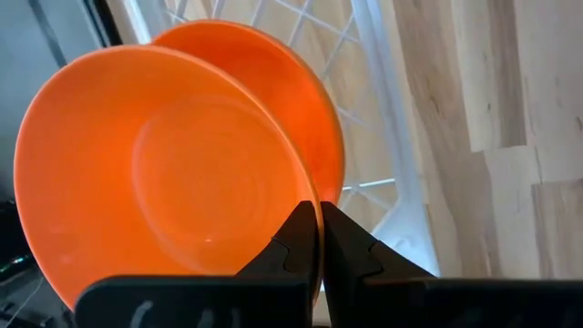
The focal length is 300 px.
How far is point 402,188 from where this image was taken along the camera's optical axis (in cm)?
31.6

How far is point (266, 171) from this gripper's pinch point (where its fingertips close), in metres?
0.037

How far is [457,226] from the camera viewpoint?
30.9 cm

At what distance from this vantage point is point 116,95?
4.79 inches

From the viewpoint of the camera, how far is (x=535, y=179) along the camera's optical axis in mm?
272

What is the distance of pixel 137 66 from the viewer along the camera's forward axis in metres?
0.110

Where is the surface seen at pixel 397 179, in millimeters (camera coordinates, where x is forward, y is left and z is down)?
(314, -110, 13)

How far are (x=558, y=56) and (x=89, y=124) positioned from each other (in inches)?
13.12

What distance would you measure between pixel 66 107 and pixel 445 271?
0.366 metres

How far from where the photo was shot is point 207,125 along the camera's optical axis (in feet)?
0.441

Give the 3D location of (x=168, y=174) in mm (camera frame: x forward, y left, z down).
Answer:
(148, 63, 4)

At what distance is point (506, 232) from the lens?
295 mm

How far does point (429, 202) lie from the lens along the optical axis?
0.311 m

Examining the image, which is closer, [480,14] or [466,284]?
[466,284]

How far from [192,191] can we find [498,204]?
0.292 meters

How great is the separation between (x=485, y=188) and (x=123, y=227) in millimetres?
310

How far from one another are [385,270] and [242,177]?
92 mm

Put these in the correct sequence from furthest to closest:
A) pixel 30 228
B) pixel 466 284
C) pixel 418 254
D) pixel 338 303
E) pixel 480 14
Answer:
pixel 418 254 > pixel 480 14 > pixel 30 228 > pixel 338 303 > pixel 466 284

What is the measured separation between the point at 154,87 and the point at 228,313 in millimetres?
112

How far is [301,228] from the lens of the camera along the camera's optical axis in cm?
8.1

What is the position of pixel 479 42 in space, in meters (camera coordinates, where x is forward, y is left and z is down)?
(0.253, -0.161, -0.108)

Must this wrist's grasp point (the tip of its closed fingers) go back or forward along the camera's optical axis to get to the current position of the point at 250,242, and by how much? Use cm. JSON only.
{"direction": "forward", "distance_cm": 3.6}

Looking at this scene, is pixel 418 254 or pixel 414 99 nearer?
pixel 414 99

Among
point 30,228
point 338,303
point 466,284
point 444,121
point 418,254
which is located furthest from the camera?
point 418,254

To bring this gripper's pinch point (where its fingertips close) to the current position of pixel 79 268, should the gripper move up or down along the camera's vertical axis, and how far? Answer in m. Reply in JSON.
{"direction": "down", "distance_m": 0.027}

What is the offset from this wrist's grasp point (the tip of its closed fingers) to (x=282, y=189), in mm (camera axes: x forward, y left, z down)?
(24, 15, -8)
